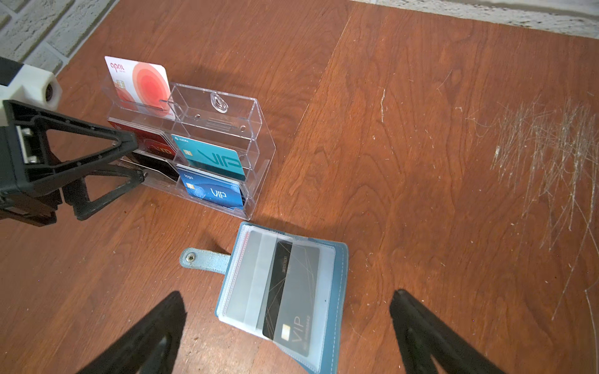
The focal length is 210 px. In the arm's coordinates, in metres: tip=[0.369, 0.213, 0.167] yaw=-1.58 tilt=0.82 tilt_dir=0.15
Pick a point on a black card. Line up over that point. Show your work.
Black card: at (289, 291)
Where the gripper would land: (305, 280)
Error right in the picture ≈ -0.018 m
Error up in the picture ≈ -0.010 m
Picture right, in the arm's axes = (cos(yaw), sin(yaw)) = (cos(-1.58), sin(-1.58)) = (-0.009, -1.000)
Picture up, in the arm's axes = (-sin(yaw), cos(yaw)) = (1.000, -0.009)
Move = error right * picture right + error up * picture up = -0.018 * (-0.009, -1.000) + (-0.010) * (1.000, -0.009) = (-0.010, 0.018) m
Target = tip + move = (0.369, 0.213) + (-0.010, 0.018) = (0.359, 0.231) m
Distance to move = sqrt((-0.010)^2 + 0.018^2) = 0.021 m
Lined up already (within 0.02 m)? 0.021 >= 0.02, so no
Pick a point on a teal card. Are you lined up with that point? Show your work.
Teal card: at (211, 156)
Where the gripper would land: (305, 280)
Error right in the picture ≈ -0.105 m
Error up in the picture ≈ 0.125 m
Picture right, in the arm's axes = (cos(yaw), sin(yaw)) = (cos(-1.58), sin(-1.58)) = (-0.009, -1.000)
Picture up, in the arm's axes = (-sin(yaw), cos(yaw)) = (1.000, -0.009)
Move = error right * picture right + error up * picture up = -0.105 * (-0.009, -1.000) + 0.125 * (1.000, -0.009) = (0.126, 0.104) m
Target = tip + move = (0.369, 0.213) + (0.126, 0.104) = (0.495, 0.317) m
Distance to move = sqrt(0.126^2 + 0.104^2) = 0.163 m
Lined up (within 0.02 m)? 0.163 >= 0.02, so no
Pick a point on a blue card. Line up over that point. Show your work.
Blue card: at (214, 191)
Where the gripper would land: (305, 280)
Error right in the picture ≈ -0.111 m
Error up in the picture ≈ 0.094 m
Picture right, in the arm's axes = (cos(yaw), sin(yaw)) = (cos(-1.58), sin(-1.58)) = (-0.009, -1.000)
Picture up, in the arm's axes = (-sin(yaw), cos(yaw)) = (1.000, -0.009)
Move = error right * picture right + error up * picture up = -0.111 * (-0.009, -1.000) + 0.094 * (1.000, -0.009) = (0.095, 0.110) m
Target = tip + move = (0.369, 0.213) + (0.095, 0.110) = (0.464, 0.323) m
Distance to move = sqrt(0.095^2 + 0.110^2) = 0.145 m
Lined up already (within 0.02 m)? 0.145 >= 0.02, so no
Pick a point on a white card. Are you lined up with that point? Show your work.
White card: at (139, 84)
Where the gripper would land: (305, 280)
Error right in the picture ≈ -0.186 m
Error up in the picture ≈ 0.203 m
Picture right, in the arm's axes = (cos(yaw), sin(yaw)) = (cos(-1.58), sin(-1.58)) = (-0.009, -1.000)
Picture up, in the arm's axes = (-sin(yaw), cos(yaw)) = (1.000, -0.009)
Move = error right * picture right + error up * picture up = -0.186 * (-0.009, -1.000) + 0.203 * (1.000, -0.009) = (0.205, 0.184) m
Target = tip + move = (0.369, 0.213) + (0.205, 0.184) = (0.574, 0.397) m
Distance to move = sqrt(0.205^2 + 0.184^2) = 0.275 m
Lined up (within 0.02 m)? 0.275 >= 0.02, so no
